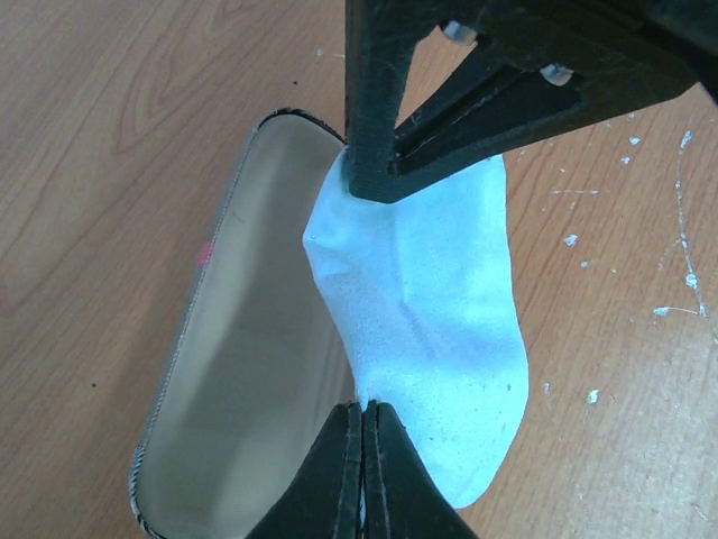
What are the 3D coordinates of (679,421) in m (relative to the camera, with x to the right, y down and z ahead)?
(0.127, 0.059, 0.170)

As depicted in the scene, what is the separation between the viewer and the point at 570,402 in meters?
0.174

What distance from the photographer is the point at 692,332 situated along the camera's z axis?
18.1 cm

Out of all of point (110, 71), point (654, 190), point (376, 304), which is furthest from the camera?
point (110, 71)

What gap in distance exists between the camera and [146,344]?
189mm

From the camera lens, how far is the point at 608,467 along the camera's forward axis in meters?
0.166

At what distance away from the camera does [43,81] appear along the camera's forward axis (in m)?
0.239

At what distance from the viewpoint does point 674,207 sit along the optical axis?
0.199 m

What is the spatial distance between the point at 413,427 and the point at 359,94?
7.3 centimetres

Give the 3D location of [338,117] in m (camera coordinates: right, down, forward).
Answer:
(-0.009, -0.078, 0.223)

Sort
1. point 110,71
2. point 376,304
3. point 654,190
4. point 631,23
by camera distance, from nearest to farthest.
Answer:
point 631,23 < point 376,304 < point 654,190 < point 110,71

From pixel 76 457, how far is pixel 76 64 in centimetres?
20.6

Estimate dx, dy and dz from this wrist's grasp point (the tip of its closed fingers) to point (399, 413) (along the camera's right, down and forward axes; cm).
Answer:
(0.9, -0.3, 0.4)

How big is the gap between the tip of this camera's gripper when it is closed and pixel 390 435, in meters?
0.021

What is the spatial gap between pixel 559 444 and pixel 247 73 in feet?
0.756

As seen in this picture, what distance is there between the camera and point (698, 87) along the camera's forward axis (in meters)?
0.220

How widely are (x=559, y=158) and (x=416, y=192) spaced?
11.3 centimetres

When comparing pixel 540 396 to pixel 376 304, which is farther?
pixel 540 396

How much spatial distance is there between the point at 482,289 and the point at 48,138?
0.232 metres

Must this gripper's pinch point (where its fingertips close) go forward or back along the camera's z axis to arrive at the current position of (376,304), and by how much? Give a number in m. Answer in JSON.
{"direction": "forward", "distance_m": 0.021}

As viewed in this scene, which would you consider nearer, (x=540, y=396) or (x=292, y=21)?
(x=540, y=396)

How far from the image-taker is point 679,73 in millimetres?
74

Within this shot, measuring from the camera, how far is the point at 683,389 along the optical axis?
0.569 feet

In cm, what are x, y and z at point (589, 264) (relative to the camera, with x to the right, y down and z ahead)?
(10.3, -0.3, 19.2)

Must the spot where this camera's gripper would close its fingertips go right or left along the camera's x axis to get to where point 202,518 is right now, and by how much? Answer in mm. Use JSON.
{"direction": "left", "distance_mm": 50}

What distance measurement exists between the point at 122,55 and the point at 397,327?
0.234 m

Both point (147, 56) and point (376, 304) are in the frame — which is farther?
point (147, 56)
